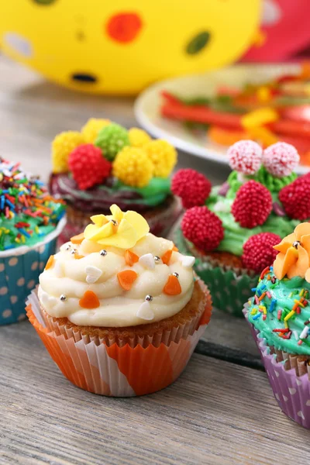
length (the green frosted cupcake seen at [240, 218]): 0.078 m
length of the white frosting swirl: 0.060 m
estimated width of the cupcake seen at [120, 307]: 0.073 m
